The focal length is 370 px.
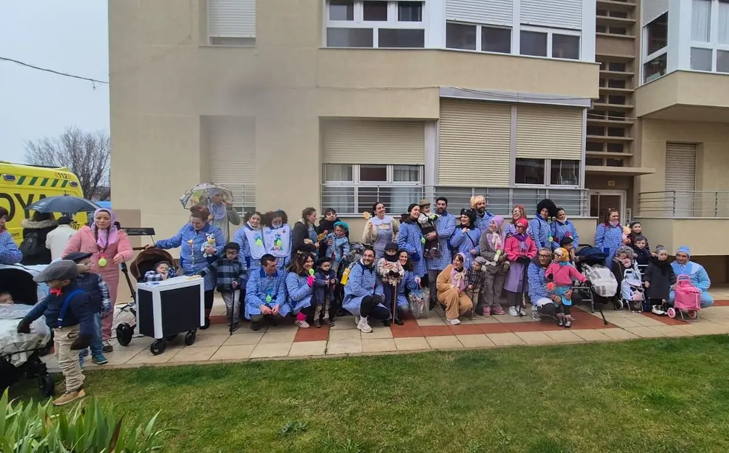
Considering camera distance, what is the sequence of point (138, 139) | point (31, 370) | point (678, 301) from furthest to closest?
point (138, 139) > point (678, 301) > point (31, 370)

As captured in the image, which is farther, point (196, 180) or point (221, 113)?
point (196, 180)

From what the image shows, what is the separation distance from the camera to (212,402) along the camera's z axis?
3.24m

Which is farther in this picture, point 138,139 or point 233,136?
point 138,139

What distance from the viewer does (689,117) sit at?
906 centimetres

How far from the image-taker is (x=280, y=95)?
158 inches

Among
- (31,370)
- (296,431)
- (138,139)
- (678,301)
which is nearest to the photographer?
(296,431)

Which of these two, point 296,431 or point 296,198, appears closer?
point 296,431

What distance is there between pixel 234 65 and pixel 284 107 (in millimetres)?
757

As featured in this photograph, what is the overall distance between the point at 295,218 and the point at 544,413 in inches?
214

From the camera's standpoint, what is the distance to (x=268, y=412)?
10.1ft

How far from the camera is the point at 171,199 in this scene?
714cm

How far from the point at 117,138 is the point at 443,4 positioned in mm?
6956

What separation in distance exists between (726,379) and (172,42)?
8464mm

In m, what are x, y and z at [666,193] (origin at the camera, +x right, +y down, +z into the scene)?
(7.45, -0.81, 9.05)

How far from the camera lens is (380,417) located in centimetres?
300

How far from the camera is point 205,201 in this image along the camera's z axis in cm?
642

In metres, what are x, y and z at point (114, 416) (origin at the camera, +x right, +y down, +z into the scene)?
(-1.35, 1.02, 1.98)

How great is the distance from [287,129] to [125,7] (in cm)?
509

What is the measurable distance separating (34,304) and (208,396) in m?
2.46

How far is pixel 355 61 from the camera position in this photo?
7.30 metres

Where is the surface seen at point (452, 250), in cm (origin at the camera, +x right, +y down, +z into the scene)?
(149, 41, 620)

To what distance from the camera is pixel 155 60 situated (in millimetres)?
5961
